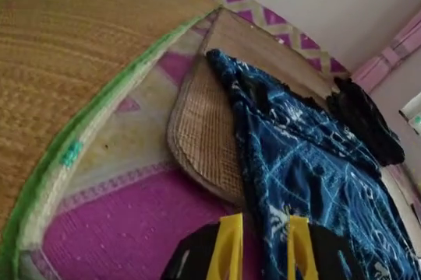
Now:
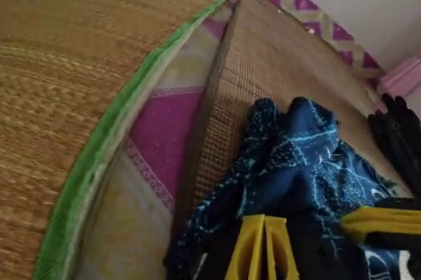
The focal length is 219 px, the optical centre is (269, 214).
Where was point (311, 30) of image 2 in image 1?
[281, 41]
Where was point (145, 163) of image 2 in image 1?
[167, 73]
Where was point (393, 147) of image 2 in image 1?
[343, 112]
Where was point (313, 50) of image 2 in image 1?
[284, 56]
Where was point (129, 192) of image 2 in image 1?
[159, 79]
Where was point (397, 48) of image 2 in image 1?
[360, 51]
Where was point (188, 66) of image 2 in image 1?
[186, 46]
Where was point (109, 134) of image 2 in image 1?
[153, 54]
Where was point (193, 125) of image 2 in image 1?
[191, 67]
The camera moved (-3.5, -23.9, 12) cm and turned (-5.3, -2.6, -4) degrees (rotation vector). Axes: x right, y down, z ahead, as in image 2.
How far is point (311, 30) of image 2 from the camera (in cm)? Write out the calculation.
Match in image 1: (281, 41)
Lens distortion: too large to triangulate
Estimated depth ≈ 116.2 cm
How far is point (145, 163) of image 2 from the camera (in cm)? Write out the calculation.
Match in image 1: (167, 73)
Lens distortion: too large to triangulate
Estimated depth ≈ 17.5 cm
